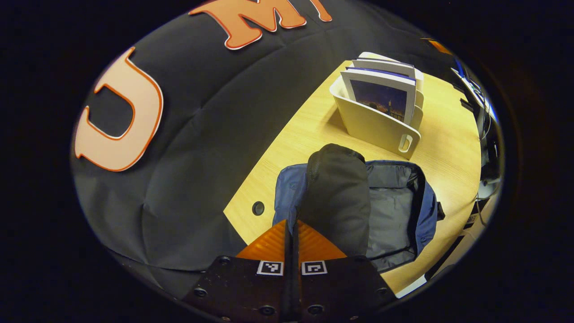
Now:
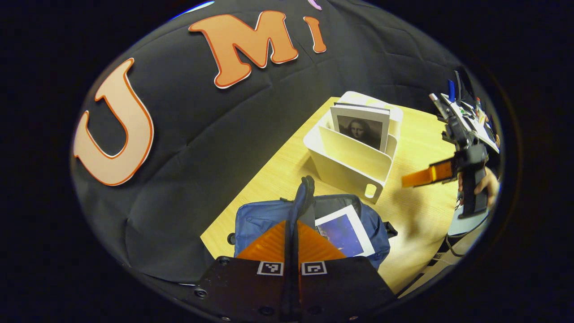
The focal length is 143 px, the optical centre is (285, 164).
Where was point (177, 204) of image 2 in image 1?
[196, 175]
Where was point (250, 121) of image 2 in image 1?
[267, 80]
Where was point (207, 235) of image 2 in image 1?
[231, 208]
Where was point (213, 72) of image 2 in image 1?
[222, 38]
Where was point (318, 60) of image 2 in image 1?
[326, 27]
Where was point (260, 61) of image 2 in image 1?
[270, 26]
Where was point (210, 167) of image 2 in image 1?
[229, 130]
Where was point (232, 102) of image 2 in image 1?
[246, 62]
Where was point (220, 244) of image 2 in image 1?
[244, 217]
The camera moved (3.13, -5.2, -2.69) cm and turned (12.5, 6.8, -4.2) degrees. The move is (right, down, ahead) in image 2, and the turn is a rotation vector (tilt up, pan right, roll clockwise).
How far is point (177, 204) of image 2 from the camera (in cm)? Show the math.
In image 1: (196, 175)
Lens distortion: too large to triangulate
Depth by eye ≈ 34.5 cm
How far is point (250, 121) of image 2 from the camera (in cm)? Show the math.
In image 1: (267, 80)
Lens distortion: too large to triangulate
Depth by eye ≈ 43.8 cm
